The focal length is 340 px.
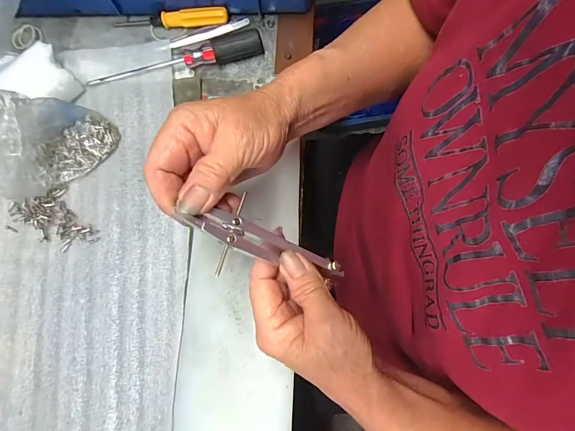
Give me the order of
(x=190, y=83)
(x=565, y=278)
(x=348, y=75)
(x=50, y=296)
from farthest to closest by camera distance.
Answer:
(x=190, y=83)
(x=50, y=296)
(x=348, y=75)
(x=565, y=278)

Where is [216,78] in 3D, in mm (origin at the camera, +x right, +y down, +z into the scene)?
(-73, -142, 363)

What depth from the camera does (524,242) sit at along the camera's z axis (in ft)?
0.489

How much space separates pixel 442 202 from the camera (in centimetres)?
19.0

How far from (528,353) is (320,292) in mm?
111

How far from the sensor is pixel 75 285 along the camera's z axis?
305 mm

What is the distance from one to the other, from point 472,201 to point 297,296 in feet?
0.374

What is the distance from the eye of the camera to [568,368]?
14.0 cm

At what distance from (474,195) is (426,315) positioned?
89mm

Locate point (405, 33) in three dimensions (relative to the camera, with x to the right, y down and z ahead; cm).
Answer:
(9.2, -14.0, 26.2)

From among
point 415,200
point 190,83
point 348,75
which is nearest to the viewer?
point 415,200

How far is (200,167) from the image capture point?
199 millimetres

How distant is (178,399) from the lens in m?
0.269

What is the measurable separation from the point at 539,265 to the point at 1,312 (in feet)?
1.289

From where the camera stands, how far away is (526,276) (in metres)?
0.152

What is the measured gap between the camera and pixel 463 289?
17.8 centimetres

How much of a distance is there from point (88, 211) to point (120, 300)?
89 mm

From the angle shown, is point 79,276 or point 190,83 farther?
point 190,83

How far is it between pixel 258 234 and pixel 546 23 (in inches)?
6.88

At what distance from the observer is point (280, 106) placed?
0.226 metres

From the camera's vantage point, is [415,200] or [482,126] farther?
[415,200]

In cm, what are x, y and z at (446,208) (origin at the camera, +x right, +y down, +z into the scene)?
(9.1, -0.4, 18.8)
